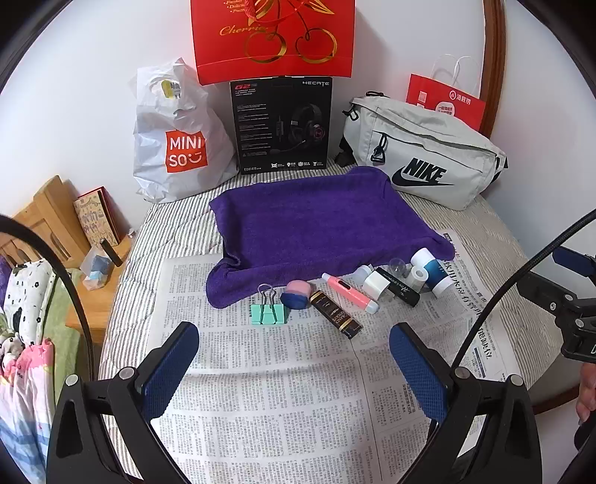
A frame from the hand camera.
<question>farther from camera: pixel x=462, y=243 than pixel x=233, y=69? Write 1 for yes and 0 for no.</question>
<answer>1</answer>
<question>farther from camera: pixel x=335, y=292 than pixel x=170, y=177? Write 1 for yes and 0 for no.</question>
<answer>0</answer>
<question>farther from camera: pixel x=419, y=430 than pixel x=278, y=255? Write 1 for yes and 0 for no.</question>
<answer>0</answer>
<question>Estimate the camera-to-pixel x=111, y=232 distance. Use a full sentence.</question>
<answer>In this image, the depth of pixel x=111, y=232 is roughly 59.9cm.</answer>
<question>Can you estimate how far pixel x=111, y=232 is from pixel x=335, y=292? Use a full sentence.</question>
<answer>The direct distance between pixel x=335, y=292 and pixel x=111, y=232 works out to 75.8cm.</answer>
